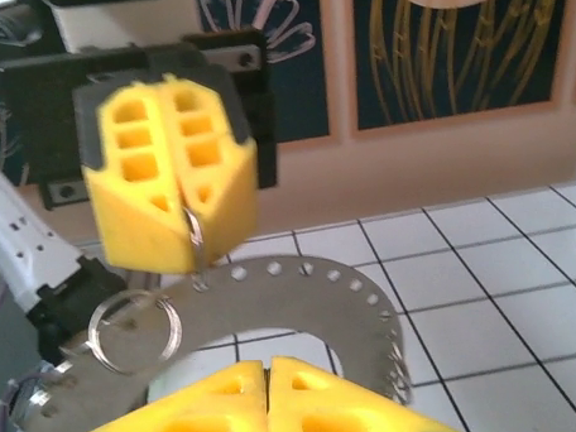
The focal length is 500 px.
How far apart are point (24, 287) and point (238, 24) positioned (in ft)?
1.433

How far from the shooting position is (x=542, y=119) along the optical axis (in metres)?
0.813

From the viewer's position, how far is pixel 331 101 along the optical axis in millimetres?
746

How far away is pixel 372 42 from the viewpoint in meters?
0.712

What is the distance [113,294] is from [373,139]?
0.475 meters

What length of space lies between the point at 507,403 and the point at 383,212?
0.407 meters

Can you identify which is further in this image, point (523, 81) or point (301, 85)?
point (523, 81)

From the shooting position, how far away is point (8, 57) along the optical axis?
0.255m

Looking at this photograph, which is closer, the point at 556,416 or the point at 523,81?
the point at 556,416

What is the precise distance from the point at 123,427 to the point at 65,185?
151 mm

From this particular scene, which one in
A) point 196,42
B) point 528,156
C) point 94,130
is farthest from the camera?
point 528,156

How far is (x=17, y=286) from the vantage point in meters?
0.433

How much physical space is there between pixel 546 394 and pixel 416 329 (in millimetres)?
137

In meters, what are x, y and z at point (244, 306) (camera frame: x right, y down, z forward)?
(-0.013, 0.026, 0.143)

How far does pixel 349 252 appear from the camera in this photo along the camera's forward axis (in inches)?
27.63

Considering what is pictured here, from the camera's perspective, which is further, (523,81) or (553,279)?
(523,81)

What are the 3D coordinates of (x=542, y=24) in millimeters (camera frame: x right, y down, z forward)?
(368, -278, 735)

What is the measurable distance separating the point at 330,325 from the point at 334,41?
618 mm

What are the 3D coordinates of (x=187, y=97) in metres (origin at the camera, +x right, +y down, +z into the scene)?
(-0.033, -0.039, 0.162)

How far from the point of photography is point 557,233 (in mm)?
690

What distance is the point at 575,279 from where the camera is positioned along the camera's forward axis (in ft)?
2.006

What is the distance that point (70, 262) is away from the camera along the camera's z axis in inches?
18.01

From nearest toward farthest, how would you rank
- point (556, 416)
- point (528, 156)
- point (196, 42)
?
point (196, 42)
point (556, 416)
point (528, 156)
